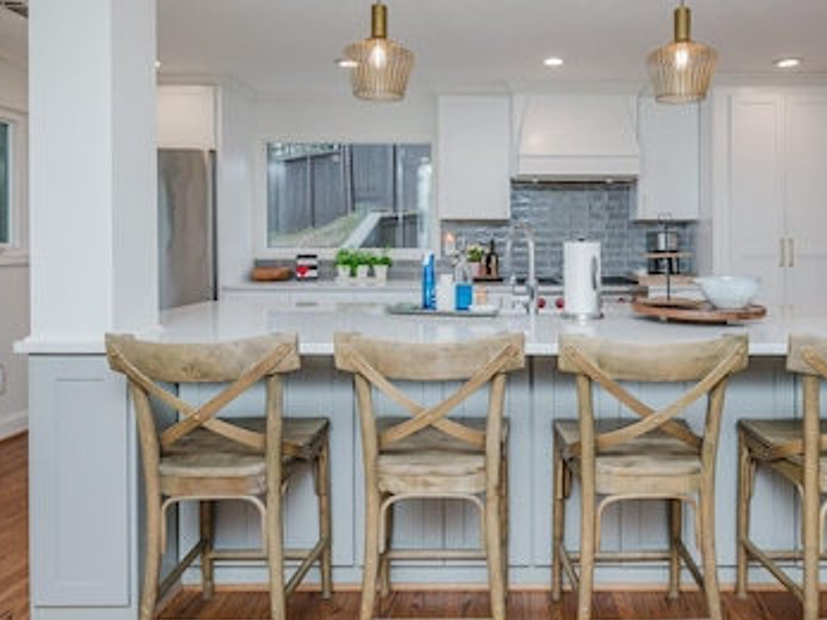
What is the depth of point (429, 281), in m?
3.16
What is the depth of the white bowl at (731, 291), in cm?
270.1
